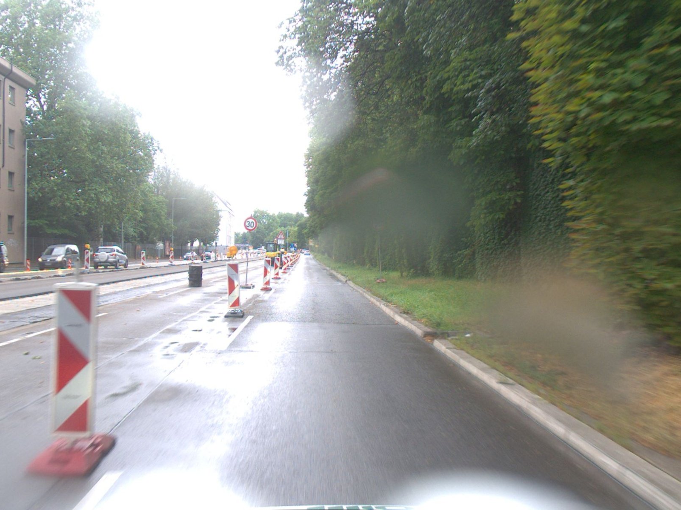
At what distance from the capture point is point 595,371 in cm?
777

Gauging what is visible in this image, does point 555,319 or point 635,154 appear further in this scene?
point 555,319

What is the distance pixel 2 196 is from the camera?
58464mm

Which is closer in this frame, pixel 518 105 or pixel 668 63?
pixel 668 63

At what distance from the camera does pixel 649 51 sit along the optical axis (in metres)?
7.04

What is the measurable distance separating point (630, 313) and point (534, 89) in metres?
2.94

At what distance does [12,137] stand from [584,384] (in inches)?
2506

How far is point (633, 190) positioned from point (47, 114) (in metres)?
64.5

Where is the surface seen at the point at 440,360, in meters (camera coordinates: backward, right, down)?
(-9.93, 1.43, 1.45)

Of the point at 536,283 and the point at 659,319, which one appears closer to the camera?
the point at 659,319

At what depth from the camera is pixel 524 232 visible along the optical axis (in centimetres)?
2078

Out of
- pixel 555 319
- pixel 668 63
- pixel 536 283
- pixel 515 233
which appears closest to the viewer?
pixel 668 63

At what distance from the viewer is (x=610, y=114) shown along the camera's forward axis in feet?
23.6

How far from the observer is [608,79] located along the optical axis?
23.6ft

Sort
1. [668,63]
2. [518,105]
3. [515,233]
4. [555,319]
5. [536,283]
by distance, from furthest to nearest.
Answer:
[515,233] → [536,283] → [518,105] → [555,319] → [668,63]

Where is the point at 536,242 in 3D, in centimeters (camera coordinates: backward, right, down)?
(-1971, 560, -36)

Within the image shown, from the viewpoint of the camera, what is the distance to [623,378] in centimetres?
727

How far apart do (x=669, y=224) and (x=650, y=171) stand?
0.79m

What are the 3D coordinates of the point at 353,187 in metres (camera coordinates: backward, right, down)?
(-58.97, 1.05, -5.56)

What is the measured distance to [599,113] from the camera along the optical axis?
23.1 feet

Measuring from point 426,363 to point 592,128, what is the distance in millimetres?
3819

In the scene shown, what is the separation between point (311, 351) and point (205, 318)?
612cm

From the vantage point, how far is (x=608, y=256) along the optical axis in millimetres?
7321
